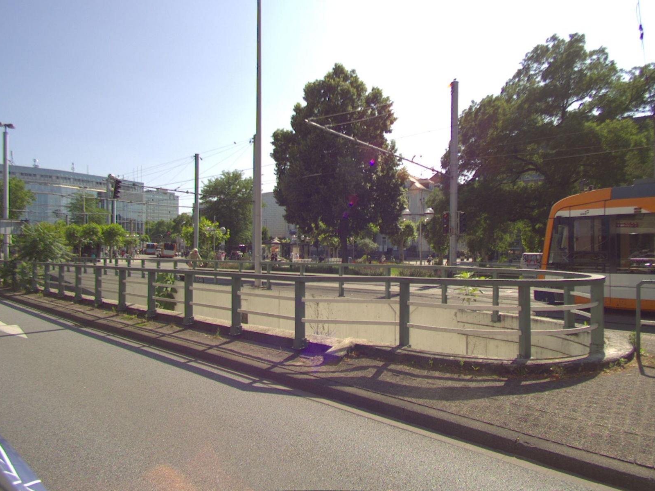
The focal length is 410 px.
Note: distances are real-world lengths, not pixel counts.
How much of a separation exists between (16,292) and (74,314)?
778cm

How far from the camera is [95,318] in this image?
31.3 ft

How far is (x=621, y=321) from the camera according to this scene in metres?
9.85

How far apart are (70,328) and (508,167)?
32187mm

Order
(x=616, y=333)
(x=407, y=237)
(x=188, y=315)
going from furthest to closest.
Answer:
1. (x=407, y=237)
2. (x=188, y=315)
3. (x=616, y=333)

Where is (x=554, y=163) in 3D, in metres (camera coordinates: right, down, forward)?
(16.07, -5.70, 29.14)

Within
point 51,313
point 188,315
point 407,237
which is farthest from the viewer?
point 407,237

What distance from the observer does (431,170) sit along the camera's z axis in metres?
18.6

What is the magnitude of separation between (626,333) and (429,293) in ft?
29.1

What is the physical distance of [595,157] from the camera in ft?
89.0

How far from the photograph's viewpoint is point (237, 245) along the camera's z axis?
6819cm

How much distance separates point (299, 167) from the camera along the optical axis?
2796 centimetres

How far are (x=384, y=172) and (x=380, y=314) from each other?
21.0 m

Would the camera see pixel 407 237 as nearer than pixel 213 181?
Yes

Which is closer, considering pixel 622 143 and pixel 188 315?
pixel 188 315

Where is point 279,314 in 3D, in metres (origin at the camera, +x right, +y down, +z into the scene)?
(-1.45, 2.03, 12.25)

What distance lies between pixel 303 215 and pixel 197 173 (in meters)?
11.9

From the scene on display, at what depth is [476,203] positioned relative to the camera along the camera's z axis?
1315 inches

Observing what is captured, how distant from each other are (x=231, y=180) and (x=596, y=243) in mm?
65282

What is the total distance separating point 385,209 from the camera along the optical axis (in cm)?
2917

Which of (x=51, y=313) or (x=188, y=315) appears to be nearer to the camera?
(x=51, y=313)

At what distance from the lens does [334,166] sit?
28222 millimetres

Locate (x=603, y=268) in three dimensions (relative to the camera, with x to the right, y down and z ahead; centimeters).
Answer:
(701, 56, 1045)
